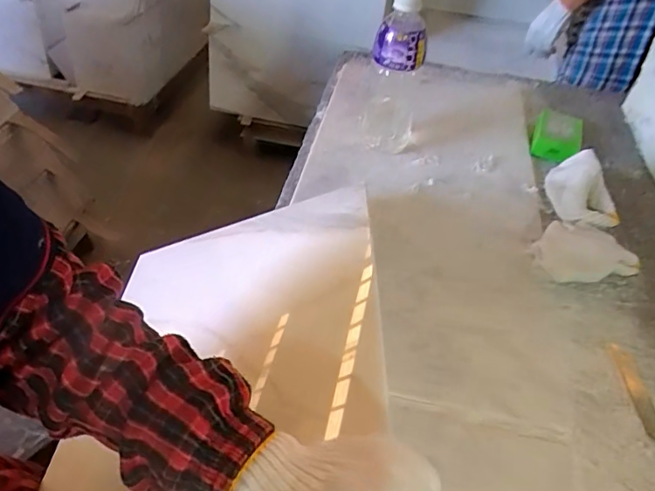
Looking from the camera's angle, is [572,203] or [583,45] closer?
[572,203]

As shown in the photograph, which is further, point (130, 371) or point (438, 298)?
point (438, 298)

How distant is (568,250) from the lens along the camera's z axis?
542mm

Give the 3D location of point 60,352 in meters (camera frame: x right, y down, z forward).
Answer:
(-0.159, 0.064, 0.293)

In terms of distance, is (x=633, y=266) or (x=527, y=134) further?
(x=527, y=134)

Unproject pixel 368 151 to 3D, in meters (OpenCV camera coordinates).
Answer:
(0.056, -0.127, 0.666)

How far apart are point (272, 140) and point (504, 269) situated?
147.3cm

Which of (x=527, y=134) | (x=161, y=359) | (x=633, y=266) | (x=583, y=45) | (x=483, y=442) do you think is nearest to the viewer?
(x=161, y=359)

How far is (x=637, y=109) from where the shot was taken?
0.74 meters

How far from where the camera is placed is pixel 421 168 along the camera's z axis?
652mm

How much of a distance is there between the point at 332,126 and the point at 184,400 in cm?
50.5

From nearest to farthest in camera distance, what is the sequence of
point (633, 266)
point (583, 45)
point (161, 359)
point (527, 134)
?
point (161, 359)
point (633, 266)
point (527, 134)
point (583, 45)

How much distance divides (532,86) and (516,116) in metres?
0.07

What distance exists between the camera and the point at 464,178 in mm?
646

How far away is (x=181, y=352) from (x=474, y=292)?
0.33 meters

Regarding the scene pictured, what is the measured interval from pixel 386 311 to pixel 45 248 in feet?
1.06

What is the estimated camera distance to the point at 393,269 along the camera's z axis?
1.803ft

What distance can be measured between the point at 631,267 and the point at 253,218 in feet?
1.42

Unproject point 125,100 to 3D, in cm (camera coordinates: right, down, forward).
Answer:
(-83.9, -60.0, 203.8)

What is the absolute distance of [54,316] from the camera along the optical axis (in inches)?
11.34

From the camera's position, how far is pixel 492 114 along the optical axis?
0.80 metres

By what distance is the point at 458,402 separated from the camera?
431 mm

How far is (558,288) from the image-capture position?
0.53 m
